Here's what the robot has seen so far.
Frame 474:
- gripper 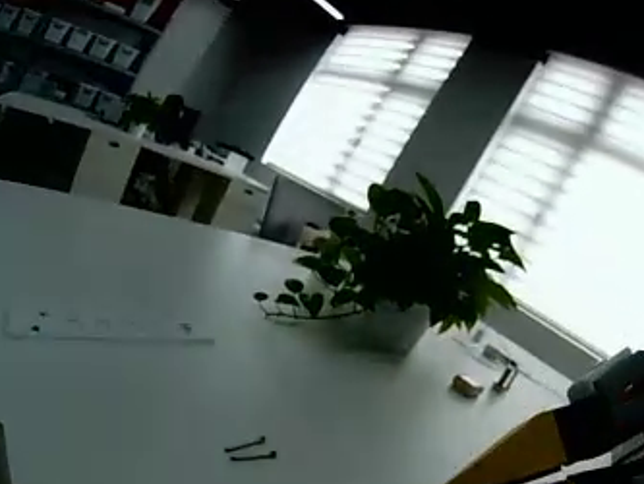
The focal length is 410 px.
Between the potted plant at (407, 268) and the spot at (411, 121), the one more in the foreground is the potted plant at (407, 268).
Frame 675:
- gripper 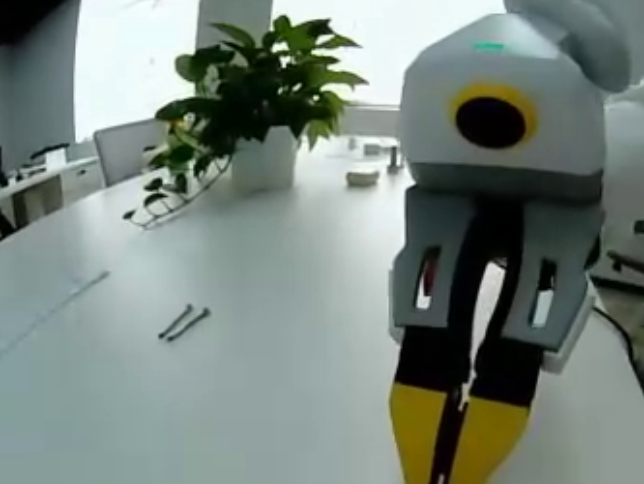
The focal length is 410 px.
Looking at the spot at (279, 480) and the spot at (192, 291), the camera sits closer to the spot at (279, 480).
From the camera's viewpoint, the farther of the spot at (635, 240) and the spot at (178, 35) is the spot at (178, 35).
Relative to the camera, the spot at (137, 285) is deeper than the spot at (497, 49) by thirty-two centimetres.
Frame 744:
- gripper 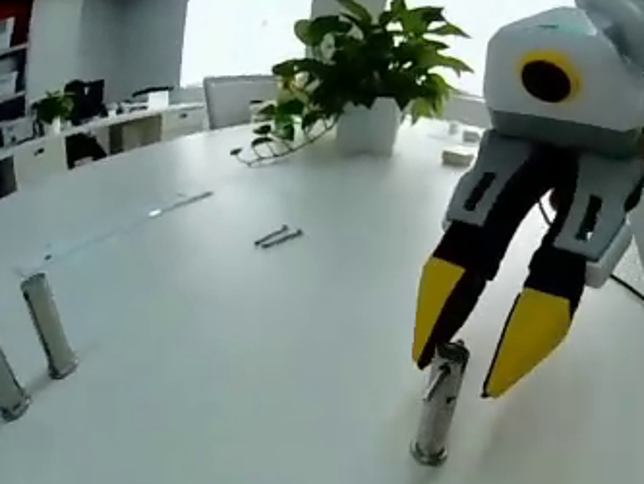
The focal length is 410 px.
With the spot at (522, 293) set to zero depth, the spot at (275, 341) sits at eleven centimetres.
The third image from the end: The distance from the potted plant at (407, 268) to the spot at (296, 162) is three hundred thirty-six centimetres.
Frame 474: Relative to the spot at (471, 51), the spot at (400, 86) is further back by forty-eight centimetres.
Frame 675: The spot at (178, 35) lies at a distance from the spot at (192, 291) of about three hundred twelve centimetres.
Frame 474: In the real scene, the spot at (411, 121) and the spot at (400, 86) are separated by forty-four centimetres, point to point.
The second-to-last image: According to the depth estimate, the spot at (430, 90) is twelve centimetres from the camera.
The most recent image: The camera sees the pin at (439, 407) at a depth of fifteen centimetres.
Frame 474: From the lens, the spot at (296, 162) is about four hundred centimetres away.
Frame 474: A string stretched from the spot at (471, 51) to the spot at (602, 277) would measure two hundred five centimetres.
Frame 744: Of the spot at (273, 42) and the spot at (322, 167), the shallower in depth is the spot at (322, 167).
